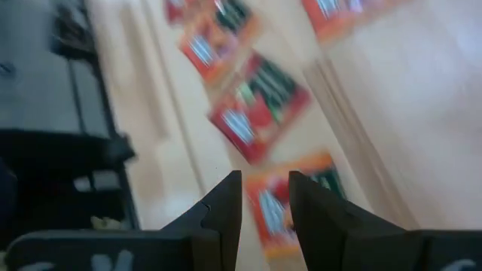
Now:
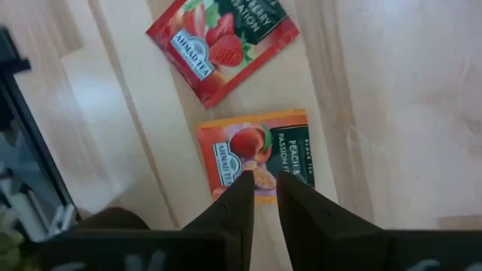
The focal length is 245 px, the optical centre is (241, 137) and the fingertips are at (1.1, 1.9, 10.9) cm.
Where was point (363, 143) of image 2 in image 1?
[395, 178]
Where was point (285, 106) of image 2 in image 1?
[312, 152]
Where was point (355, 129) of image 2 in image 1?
[384, 166]
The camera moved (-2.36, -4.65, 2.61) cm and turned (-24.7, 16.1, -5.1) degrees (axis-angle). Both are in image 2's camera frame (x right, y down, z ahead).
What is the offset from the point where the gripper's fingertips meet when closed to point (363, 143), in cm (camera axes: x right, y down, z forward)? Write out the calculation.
Match in image 1: (395, 178)
Lens distortion: small
Without the rotation = (395, 178) rotated by (24.7, -16.1, 5.1) degrees = (313, 81)
Disparity in y = 81 - 143 = -62 px
Pixels from centre = 81 - 137 = -56 px
Depth = (focal length * move down - pixels from centre * move ahead) / disparity = (245 * (-4.65) - (-56) * 2.61) / (-62) = (-1139.25 - (-146.16)) / (-62) = -993.09 / (-62) = 16.0 cm
Right of the camera = (x - centre x) * depth / focal length = (363 - 241) * 16.0 / 245 = 8.0 cm
Down from the camera = (y - centre y) * depth / focal length = (143 - 137) * 16.0 / 245 = 0.4 cm
Offset = (right, down, depth) - fingertips = (8.0, 0.4, 16.0) - (1.1, 1.9, 10.9) = (6.9, -1.5, 5.1) cm
Between the fingers? no
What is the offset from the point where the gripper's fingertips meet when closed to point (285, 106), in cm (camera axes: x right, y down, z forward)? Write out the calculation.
Match in image 1: (312, 152)
Lens distortion: small
Without the rotation = (312, 152) rotated by (24.7, -16.1, 5.1) degrees = (246, 47)
Disparity in y = 47 - 106 = -59 px
Pixels from centre = 47 - 137 = -90 px
Depth = (focal length * move down - pixels from centre * move ahead) / disparity = (245 * (-4.65) - (-90) * 2.61) / (-59) = (-1139.25 - (-234.9)) / (-59) = -904.35 / (-59) = 15.3 cm
Right of the camera = (x - centre x) * depth / focal length = (285 - 241) * 15.3 / 245 = 2.7 cm
Down from the camera = (y - centre y) * depth / focal length = (106 - 137) * 15.3 / 245 = -1.9 cm
Offset = (right, down, depth) - fingertips = (2.7, -1.9, 15.3) - (1.1, 1.9, 10.9) = (1.6, -3.8, 4.4) cm
Between the fingers? no
